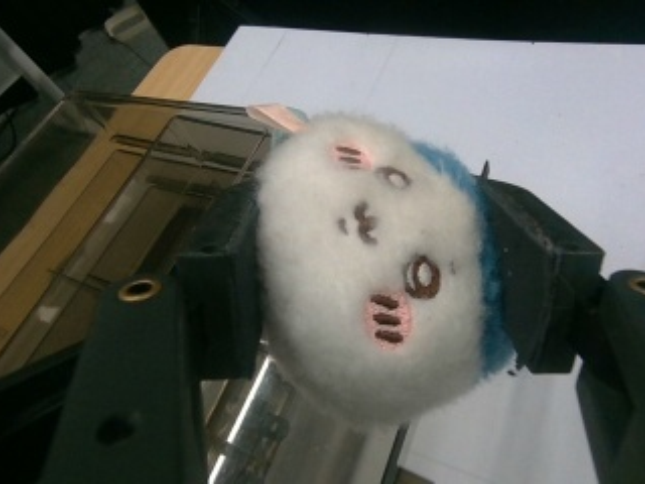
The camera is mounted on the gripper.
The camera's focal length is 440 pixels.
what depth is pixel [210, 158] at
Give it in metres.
Around 0.211 m.

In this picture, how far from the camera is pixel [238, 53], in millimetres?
Around 378 mm.

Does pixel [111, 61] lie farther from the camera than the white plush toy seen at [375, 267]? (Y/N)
Y.

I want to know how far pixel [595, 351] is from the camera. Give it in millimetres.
Around 73 mm.

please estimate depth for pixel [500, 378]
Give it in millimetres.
Around 198 mm.

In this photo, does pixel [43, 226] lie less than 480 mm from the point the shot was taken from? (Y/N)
Y.

